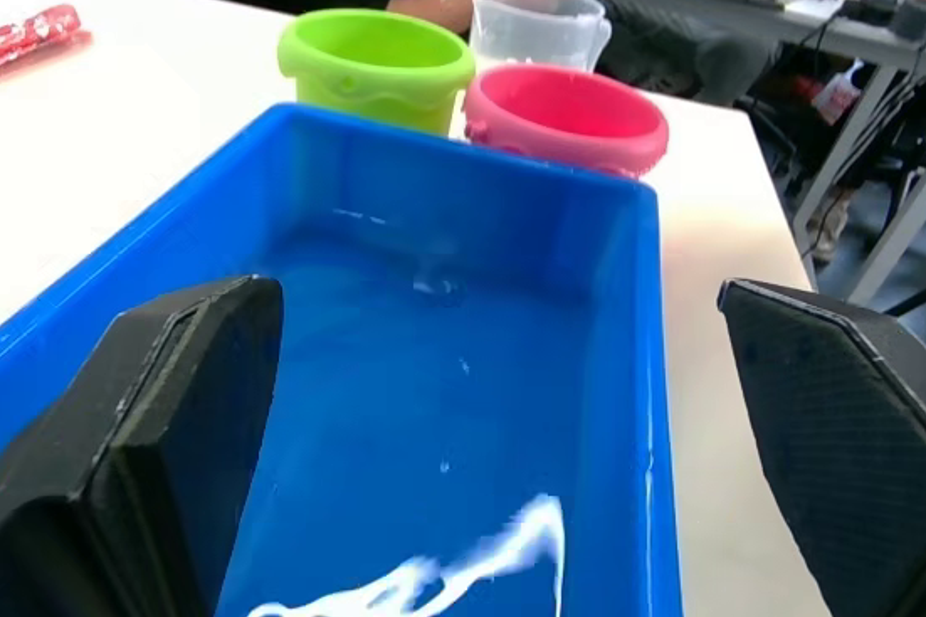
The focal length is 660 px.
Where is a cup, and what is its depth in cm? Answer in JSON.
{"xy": [397, 73], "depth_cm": 34.7}
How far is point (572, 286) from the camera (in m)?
0.341
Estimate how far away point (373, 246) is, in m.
0.354
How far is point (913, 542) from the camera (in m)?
0.061
